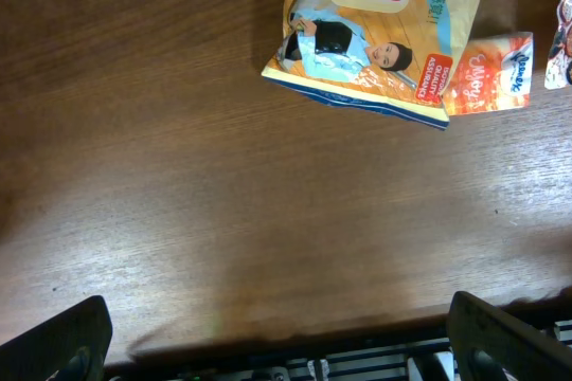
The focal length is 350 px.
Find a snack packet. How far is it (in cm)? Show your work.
Position in the image: (369, 54)
Edges: (284, 26), (456, 64)
Size in the image = sqrt((456 - 284)^2 + (64 - 26)^2) = 176 px
Actual size: about 11.5 cm
Distance = focal length * actual size / size in the image = 350 * 11.5 / 176 = 22.9 cm
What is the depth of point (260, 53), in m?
0.27
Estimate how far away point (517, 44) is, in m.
0.24
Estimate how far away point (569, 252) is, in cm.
32.7
